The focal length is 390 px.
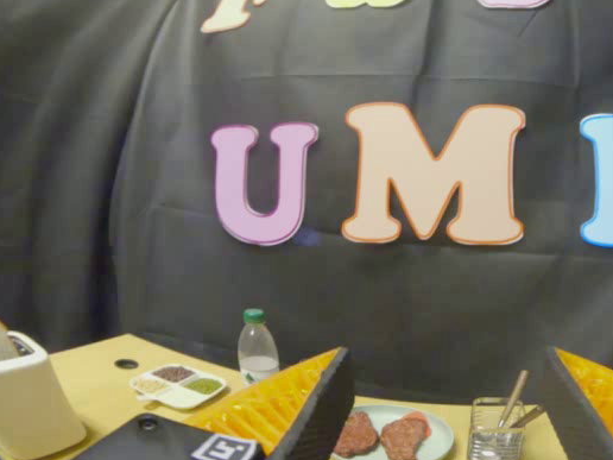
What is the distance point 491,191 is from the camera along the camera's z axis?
65.9cm

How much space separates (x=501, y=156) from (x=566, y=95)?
7.94 inches

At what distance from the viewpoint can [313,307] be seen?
83.0 cm

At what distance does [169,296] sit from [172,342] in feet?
0.452

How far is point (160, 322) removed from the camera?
38.47 inches

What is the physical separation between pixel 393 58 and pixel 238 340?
2.661 feet

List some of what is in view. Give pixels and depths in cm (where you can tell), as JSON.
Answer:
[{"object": "toaster", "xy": [10, 390]}, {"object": "small tray", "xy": [176, 383], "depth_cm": 66.5}, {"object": "bottle", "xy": [257, 347], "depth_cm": 57.3}, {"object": "cup", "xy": [494, 441], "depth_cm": 42.5}]

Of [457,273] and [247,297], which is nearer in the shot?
[457,273]

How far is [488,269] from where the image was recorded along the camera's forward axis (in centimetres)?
67.0

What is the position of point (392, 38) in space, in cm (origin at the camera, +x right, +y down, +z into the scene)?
(15.5, -47.7, 74.3)

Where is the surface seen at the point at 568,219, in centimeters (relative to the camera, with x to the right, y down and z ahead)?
(47.8, -1.8, 60.0)

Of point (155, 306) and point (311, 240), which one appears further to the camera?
point (155, 306)

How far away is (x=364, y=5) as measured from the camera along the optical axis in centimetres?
77.9

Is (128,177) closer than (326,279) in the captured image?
No

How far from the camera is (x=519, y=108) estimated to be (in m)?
0.630

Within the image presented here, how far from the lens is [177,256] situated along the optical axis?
0.964 metres

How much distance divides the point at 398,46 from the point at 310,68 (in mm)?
208

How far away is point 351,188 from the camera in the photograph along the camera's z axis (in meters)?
0.783
